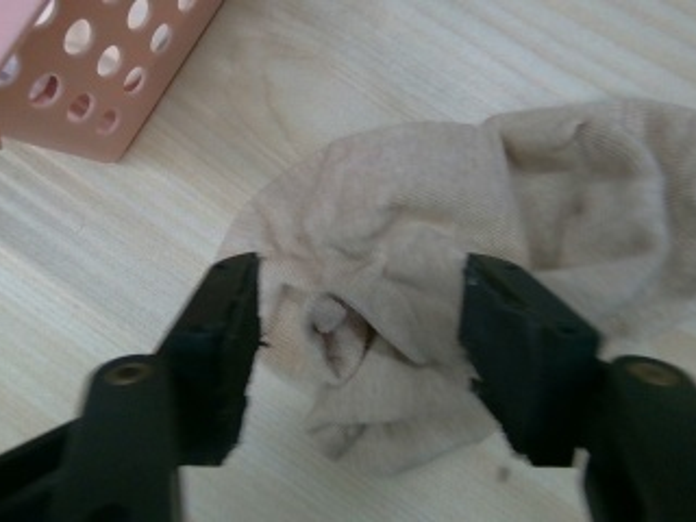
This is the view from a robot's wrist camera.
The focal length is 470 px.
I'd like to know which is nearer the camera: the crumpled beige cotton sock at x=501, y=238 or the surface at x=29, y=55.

It's the surface at x=29, y=55.

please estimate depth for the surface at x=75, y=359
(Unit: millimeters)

I'd estimate 166 millimeters.

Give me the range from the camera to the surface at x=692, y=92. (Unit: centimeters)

It's about 16.0 centimeters away.

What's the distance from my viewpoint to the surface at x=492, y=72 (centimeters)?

It's 16.1 centimeters away.

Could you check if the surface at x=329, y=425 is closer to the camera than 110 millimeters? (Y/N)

N

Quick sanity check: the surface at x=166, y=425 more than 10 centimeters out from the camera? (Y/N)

N

